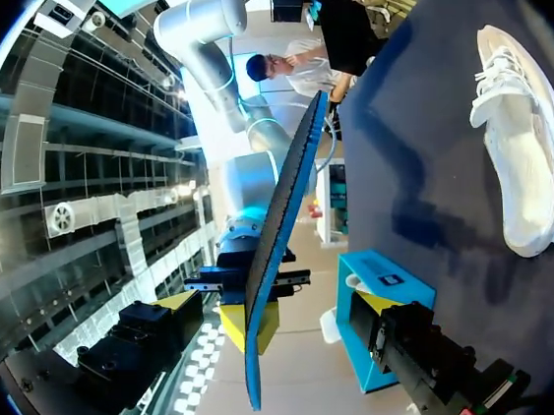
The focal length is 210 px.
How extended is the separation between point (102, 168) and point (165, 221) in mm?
2725

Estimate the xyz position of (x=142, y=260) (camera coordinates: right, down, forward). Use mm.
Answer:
(-3366, 1283, 4287)

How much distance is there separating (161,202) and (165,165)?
1352mm

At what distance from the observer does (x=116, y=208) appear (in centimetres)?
367.5

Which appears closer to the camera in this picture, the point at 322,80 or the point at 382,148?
the point at 382,148

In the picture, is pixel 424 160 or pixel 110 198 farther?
pixel 110 198

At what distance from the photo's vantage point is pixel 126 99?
3.86m

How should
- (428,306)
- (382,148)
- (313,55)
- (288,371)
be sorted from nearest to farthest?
(428,306) → (382,148) → (313,55) → (288,371)

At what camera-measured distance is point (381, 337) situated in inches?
2.50

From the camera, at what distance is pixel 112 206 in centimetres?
356.6

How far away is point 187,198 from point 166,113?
3074mm

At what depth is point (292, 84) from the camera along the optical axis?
4.233 feet

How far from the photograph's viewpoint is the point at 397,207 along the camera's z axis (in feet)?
1.72

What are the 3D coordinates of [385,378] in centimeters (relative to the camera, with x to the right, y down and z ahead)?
(28.2, 43.8, 34.5)

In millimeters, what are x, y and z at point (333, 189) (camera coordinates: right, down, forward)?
(496, -163, 1797)

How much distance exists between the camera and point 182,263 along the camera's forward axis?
20.067ft

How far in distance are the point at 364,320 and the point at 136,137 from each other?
6031 millimetres

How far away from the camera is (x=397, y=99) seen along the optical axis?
17.14 inches

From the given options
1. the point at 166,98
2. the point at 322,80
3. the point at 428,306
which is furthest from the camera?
the point at 166,98

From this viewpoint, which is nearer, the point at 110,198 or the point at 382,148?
the point at 382,148

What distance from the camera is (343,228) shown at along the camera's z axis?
1920mm

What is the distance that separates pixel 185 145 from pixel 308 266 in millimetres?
5683

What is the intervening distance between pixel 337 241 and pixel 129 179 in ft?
17.48
